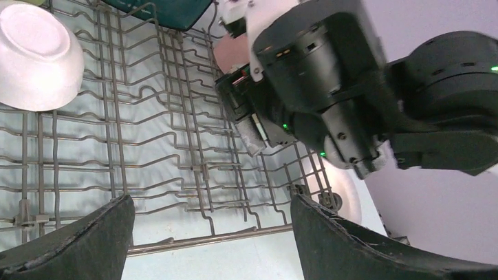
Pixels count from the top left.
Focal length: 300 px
Input: Is less or more of the dish rack at (25,168) found on the photo's left half than on its right half?
Output: more
Input: Which edge of the photo, left or right, is the dish rack at (25,168) farther from?
Output: right
